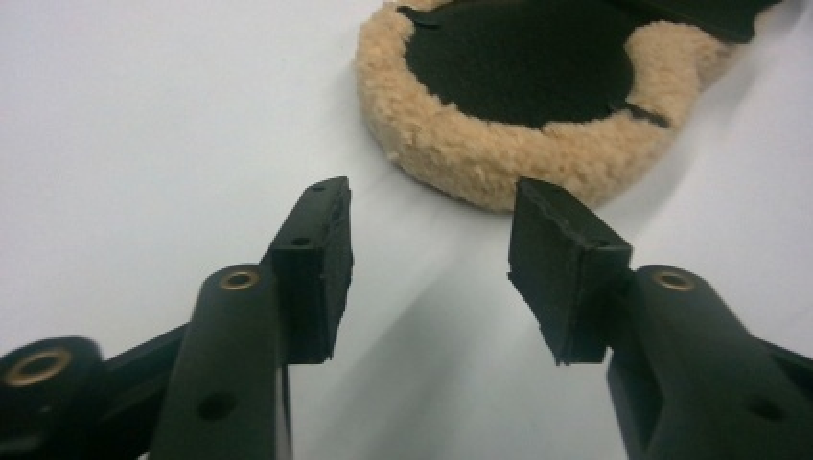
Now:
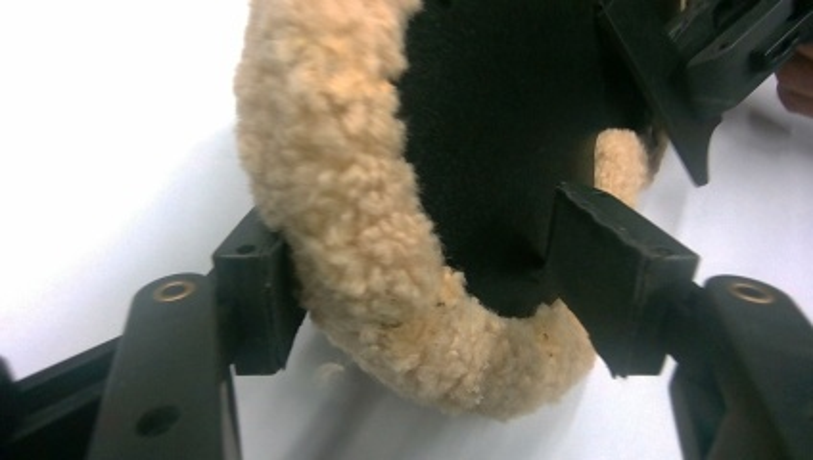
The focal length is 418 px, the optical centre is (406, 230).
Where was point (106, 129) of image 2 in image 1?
[277, 81]
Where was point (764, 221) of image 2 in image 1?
out of view
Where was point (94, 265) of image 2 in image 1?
[280, 159]
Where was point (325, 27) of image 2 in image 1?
out of view
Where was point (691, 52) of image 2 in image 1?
out of view
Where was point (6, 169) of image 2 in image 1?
[224, 108]
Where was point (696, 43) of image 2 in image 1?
out of view
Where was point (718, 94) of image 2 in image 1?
out of view
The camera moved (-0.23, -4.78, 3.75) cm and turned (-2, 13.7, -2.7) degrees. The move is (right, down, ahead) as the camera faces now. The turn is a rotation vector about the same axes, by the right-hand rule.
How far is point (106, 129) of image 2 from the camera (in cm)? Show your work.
In image 1: (277, 81)
Lens distortion: small
Without the rotation = (277, 81) rotated by (2, -13.7, 2.7) degrees = (162, 37)
Shift in y = 37 - 129 = -92 px
Pixels from centre = 37 - 230 = -193 px
Depth = (focal length × move down - pixels from centre × move ahead) / shift = (418 × (-4.78) - (-193) × 3.75) / (-92) = (-1998.04 - (-723.75)) / (-92) = -1274.29 / (-92) = 13.9 cm
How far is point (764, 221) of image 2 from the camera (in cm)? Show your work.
In image 1: out of view, so can't triangulate
Depth ≈ 20.2 cm
